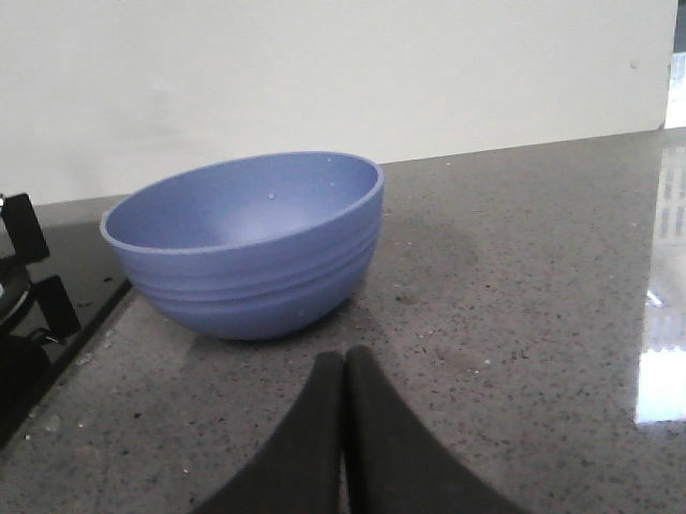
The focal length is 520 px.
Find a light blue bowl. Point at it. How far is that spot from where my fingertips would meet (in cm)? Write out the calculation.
Where the fingertips would meet: pixel (350, 388), depth ≈ 11.7 cm
Light blue bowl: pixel (249, 246), depth ≈ 21.4 cm
Ahead = object depth − fingertip depth = 21.4 − 11.7 = 9.7 cm
Right of the fingertips ≈ -4.1 cm
Down from the fingertips ≈ -3.1 cm
Total distance = √(ahead² + right² + down²) = √(9.7² + (-4.1)² + (-3.1)²) = 11.0 cm
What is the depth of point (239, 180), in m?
0.336
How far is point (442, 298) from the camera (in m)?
0.295
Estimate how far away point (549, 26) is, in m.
0.526
